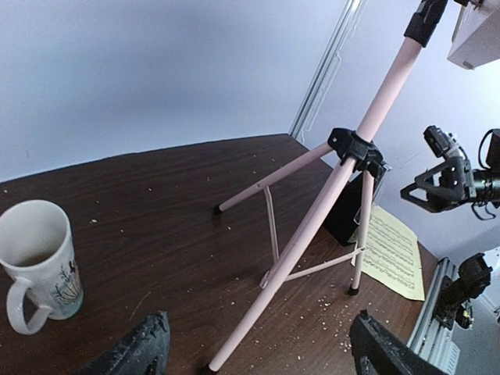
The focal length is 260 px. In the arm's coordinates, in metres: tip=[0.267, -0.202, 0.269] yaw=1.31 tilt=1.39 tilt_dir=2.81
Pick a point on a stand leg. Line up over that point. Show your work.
Stand leg: pixel (367, 194)
Going straight down, the gripper lands: below the image
Offset right in the image ~ 0.148 m
Offset up in the image ~ 0.199 m
Image right, in the arm's axes = (cos(yaw), sin(yaw)) = (cos(1.31), sin(1.31)) = (0.258, 0.966)
Image up, in the arm's axes = (-sin(yaw), cos(yaw)) = (-0.966, 0.258)
Move = offset right * image right + offset up * image up = 0.148 * (0.258, 0.966) + 0.199 * (-0.966, 0.258) = (-0.154, 0.194) m
Target = tip + move = (0.267, -0.202) + (-0.154, 0.194) = (0.113, -0.008) m
Length of the move = sqrt((-0.154)**2 + 0.194**2) = 0.248 m
Already lined up (within 0.02 m)? 0.248 >= 0.02, so no
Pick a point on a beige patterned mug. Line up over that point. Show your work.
Beige patterned mug: pixel (37, 253)
Going straight down, the gripper lands: below the image
Offset right in the image ~ -0.226 m
Offset up in the image ~ 0.104 m
Image right, in the arm's axes = (cos(yaw), sin(yaw)) = (cos(1.31), sin(1.31)) = (0.258, 0.966)
Image up, in the arm's axes = (-sin(yaw), cos(yaw)) = (-0.966, 0.258)
Move = offset right * image right + offset up * image up = -0.226 * (0.258, 0.966) + 0.104 * (-0.966, 0.258) = (-0.159, -0.191) m
Target = tip + move = (0.267, -0.202) + (-0.159, -0.191) = (0.108, -0.393) m
Length of the move = sqrt((-0.159)**2 + (-0.191)**2) = 0.249 m
Already lined up (within 0.02 m)? 0.249 >= 0.02, so no
